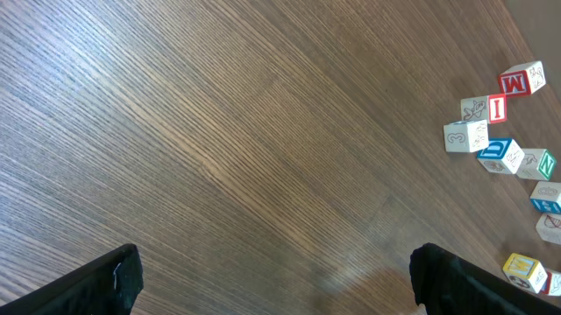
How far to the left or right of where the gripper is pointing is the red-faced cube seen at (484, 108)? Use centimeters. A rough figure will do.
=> 22 cm right
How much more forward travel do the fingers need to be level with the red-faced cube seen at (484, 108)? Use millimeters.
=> approx. 224 mm
